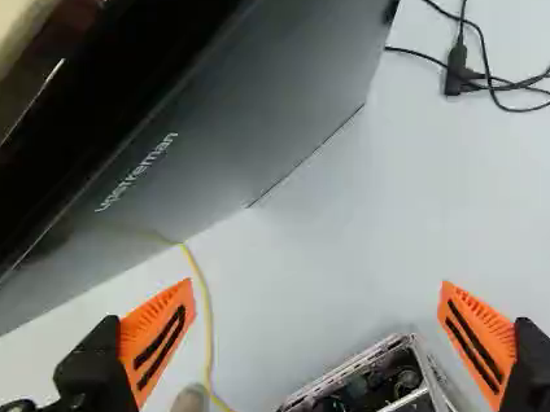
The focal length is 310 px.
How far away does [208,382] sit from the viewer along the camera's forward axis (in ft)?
3.55

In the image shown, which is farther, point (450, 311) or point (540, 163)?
point (540, 163)

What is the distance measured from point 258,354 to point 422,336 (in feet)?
1.77

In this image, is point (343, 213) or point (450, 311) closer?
point (450, 311)

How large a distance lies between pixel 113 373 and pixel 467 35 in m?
1.00

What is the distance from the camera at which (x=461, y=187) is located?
83.0 centimetres

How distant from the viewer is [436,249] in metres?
0.87

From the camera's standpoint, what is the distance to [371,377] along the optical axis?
2.830ft

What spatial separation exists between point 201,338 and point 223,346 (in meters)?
0.08

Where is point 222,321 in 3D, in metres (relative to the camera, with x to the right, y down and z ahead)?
(-0.170, 0.384, 1.032)

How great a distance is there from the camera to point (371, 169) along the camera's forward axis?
87.7 centimetres

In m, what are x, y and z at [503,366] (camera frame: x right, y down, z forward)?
(0.088, 0.062, 0.106)

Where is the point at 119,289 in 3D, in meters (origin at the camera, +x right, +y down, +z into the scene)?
(-0.509, 0.281, 1.086)

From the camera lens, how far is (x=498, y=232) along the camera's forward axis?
0.82 metres

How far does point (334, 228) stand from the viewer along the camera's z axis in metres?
0.92

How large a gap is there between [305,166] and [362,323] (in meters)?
0.53

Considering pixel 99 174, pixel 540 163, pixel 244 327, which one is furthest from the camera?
pixel 244 327

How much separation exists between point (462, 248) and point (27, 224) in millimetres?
964

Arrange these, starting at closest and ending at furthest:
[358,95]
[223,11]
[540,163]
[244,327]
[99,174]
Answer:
[223,11], [99,174], [358,95], [540,163], [244,327]

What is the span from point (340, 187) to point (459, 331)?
775mm

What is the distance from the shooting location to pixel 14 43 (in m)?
0.13

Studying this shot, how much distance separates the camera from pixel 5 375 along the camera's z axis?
124.5 cm

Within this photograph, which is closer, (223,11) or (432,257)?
(223,11)
